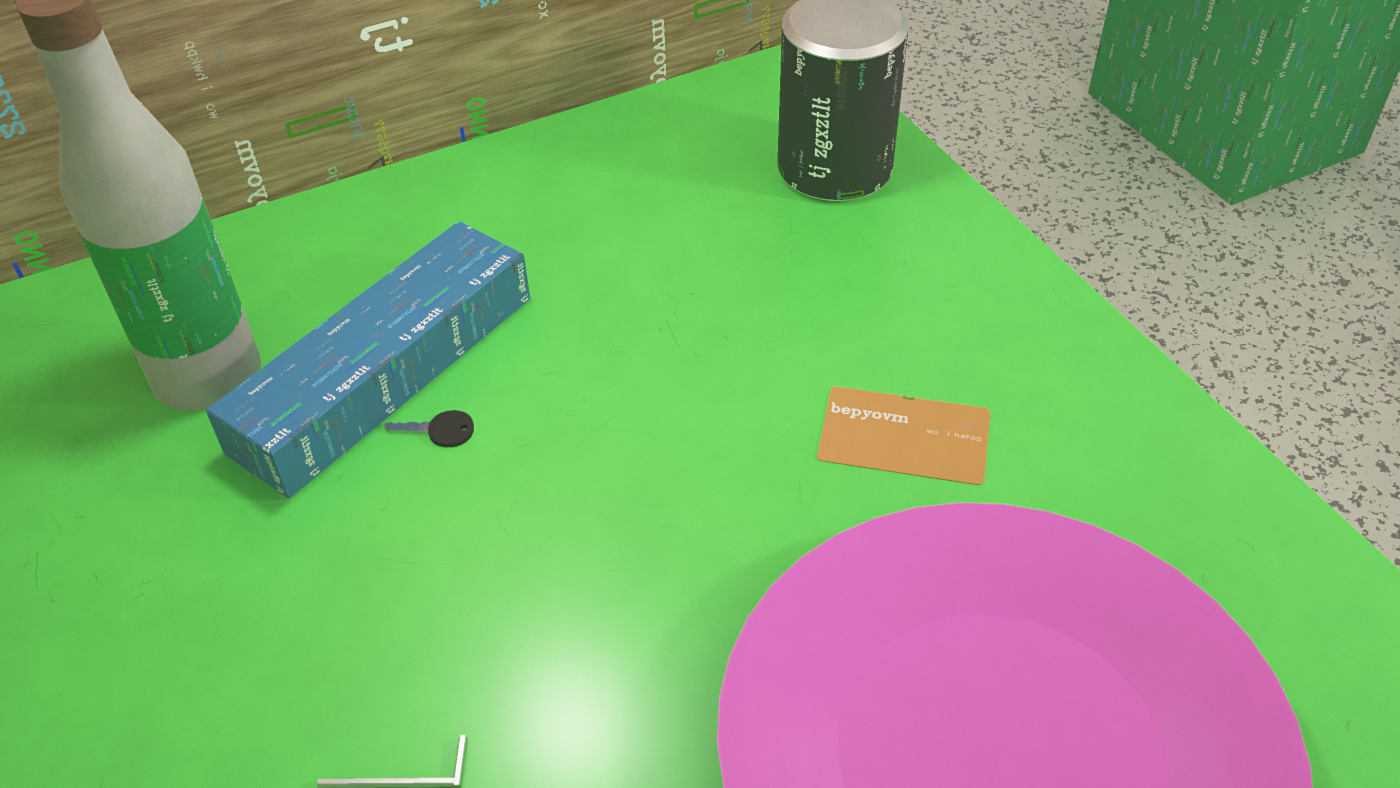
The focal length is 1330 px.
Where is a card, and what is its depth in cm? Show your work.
Pixel: (905, 435)
Endpoints: (824, 423), (986, 447)
Size in the image = √((986 - 824)² + (447 - 423)²) = 164 px
Real size ≈ 8.5 cm
Distance from the camera = focal length × real size / size in the image = 1330 × 8.5 / 164 = 68.9 cm
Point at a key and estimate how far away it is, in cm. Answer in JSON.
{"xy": [440, 428], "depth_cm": 70.5}
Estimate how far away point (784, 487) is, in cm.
67.8
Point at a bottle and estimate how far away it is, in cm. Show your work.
Pixel: (141, 216)
Endpoints: (74, 221), (191, 168)
Size in the image = √((191 - 74)² + (221 - 168)²) = 128 px
Real size ≈ 5.9 cm
Distance from the camera = focal length × real size / size in the image = 1330 × 5.9 / 128 = 61.3 cm
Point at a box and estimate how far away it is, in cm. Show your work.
Pixel: (369, 358)
Endpoints: (236, 462), (518, 251)
Size in the image = √((518 - 236)² + (462 - 251)²) = 352 px
Real size ≈ 19.0 cm
Distance from the camera = focal length × real size / size in the image = 1330 × 19.0 / 352 = 71.8 cm
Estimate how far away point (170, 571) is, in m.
0.65
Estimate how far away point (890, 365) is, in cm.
73.6
